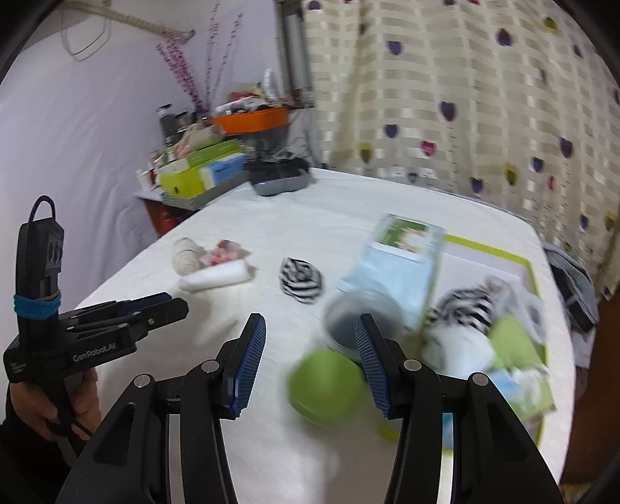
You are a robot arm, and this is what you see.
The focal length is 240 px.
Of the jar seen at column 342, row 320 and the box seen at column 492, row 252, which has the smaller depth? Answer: the jar
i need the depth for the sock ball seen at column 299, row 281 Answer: approximately 28.1cm
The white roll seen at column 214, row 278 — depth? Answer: approximately 30.6cm
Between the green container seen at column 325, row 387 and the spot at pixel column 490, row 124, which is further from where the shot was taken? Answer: the spot at pixel column 490, row 124
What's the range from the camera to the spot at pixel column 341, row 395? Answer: approximately 14.1cm
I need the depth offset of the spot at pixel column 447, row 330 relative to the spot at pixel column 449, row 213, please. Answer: approximately -24.5cm
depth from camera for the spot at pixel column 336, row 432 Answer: approximately 16.3cm
